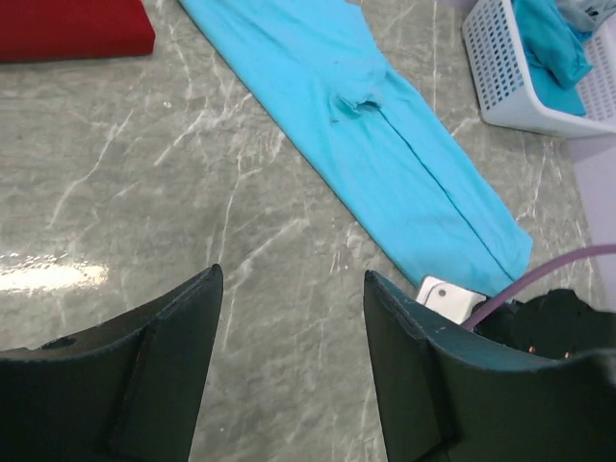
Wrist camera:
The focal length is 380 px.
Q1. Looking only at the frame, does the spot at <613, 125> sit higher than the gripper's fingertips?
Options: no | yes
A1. yes

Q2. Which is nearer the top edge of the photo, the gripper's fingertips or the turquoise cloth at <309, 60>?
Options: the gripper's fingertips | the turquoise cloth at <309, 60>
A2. the turquoise cloth at <309, 60>

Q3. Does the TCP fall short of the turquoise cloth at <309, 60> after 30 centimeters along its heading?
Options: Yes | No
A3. Yes

